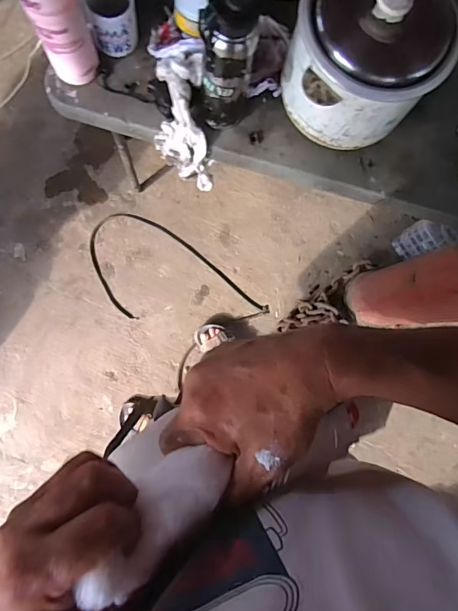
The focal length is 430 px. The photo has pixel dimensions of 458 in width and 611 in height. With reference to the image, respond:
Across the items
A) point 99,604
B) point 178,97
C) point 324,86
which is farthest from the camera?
point 178,97

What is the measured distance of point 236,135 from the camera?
0.781 meters

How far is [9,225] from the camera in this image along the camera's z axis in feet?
4.653

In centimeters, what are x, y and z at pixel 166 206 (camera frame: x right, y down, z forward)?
(-21.3, -33.7, 144.4)

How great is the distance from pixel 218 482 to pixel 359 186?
673 millimetres

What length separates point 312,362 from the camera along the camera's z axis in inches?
10.36

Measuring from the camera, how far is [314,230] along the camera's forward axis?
1.436 meters

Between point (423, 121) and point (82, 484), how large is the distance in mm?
845

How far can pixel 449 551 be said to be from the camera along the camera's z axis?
0.689ft

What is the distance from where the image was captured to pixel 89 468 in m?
0.260

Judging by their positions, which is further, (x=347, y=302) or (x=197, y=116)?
(x=347, y=302)

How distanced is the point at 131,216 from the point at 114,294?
269 millimetres

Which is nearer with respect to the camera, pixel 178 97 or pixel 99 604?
pixel 99 604

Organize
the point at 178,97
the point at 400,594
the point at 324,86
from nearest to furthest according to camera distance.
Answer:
the point at 400,594 < the point at 324,86 < the point at 178,97

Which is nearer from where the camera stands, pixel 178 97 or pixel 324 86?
pixel 324 86

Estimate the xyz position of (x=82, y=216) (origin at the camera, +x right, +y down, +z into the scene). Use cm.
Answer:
(-48.5, -29.5, 142.4)

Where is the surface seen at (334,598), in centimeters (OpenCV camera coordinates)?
(5.0, 13.7, 20.3)

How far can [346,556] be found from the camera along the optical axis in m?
0.222

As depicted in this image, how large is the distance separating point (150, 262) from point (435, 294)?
35.60 inches

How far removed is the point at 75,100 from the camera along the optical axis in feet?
2.524

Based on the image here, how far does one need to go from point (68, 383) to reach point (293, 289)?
0.791m

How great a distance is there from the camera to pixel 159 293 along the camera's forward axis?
142.4 cm

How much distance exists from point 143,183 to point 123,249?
235 millimetres
